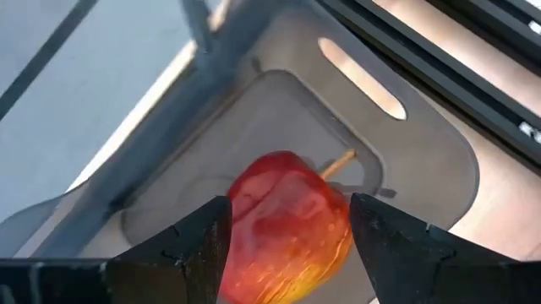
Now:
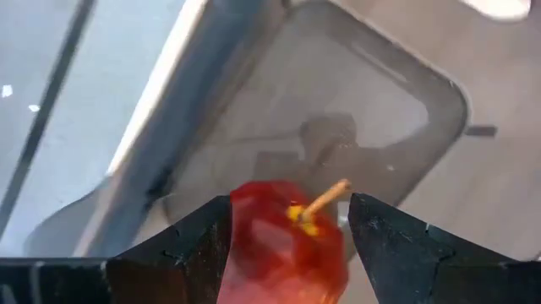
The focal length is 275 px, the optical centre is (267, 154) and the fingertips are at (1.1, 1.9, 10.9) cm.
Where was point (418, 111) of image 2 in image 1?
[353, 169]
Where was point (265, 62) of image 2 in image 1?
[234, 110]
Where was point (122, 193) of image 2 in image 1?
[85, 202]
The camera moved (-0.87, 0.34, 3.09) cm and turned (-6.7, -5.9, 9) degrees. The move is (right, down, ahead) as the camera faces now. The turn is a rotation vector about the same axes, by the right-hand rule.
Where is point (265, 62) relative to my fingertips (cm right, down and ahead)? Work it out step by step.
Same point in image 1: (234, 110)
Lens distortion: small, but the point shifts too little to triangulate reliably
Depth ≈ 17.3 cm
Right of the camera = (x - centre x) · depth / focal length = (265 - 267) · 17.3 / 275 = -0.1 cm
Down from the camera = (y - centre y) · depth / focal length = (62 - 154) · 17.3 / 275 = -5.8 cm
From the fingertips = (right, down, depth) - fingertips = (-0.1, -5.8, 17.3) - (1.1, 1.9, 10.9) = (-1.2, -7.7, 6.4) cm
Between the fingers? no
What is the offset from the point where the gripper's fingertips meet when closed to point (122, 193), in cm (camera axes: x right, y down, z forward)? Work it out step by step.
Same point in image 1: (85, 202)
Lens distortion: small, but the point shifts too little to triangulate reliably
Depth ≈ 20.3 cm
Right of the camera ≈ -10.8 cm
Down from the camera ≈ 3.0 cm
From the fingertips = (right, down, depth) - fingertips = (-10.8, 3.0, 20.3) - (1.1, 1.9, 10.9) = (-11.9, 1.1, 9.4) cm
Between the fingers? no
